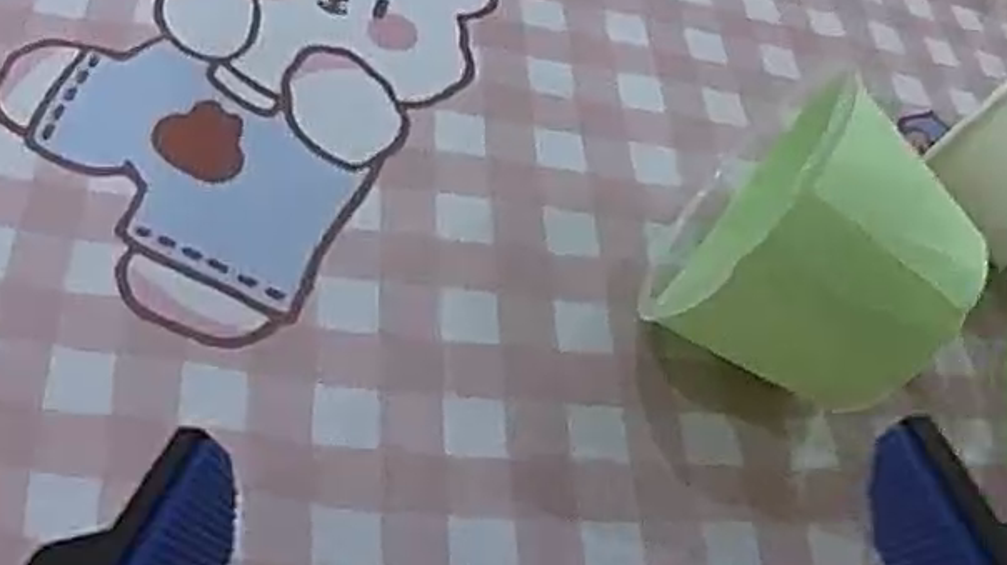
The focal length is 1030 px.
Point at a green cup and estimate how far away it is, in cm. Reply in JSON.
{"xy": [802, 257], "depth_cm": 17.4}
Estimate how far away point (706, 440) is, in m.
0.199
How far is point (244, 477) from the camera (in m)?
0.163
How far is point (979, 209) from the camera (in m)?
0.239
